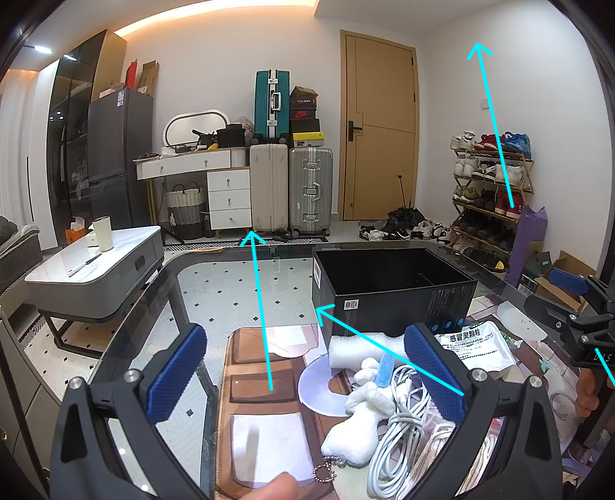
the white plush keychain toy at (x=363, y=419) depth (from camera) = 5.4 inches
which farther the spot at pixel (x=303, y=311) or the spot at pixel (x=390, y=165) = the spot at pixel (x=390, y=165)
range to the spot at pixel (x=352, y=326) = 8.1 inches
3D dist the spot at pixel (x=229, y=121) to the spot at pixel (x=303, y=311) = 83.6 inches
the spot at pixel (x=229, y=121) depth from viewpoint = 72.4 inches
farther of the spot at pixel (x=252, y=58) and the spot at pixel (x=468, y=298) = the spot at pixel (x=252, y=58)
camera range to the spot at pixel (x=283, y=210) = 72.8 inches
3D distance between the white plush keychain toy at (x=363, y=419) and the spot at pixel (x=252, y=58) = 101.9 inches
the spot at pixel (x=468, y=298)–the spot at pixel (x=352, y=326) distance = 5.8 inches
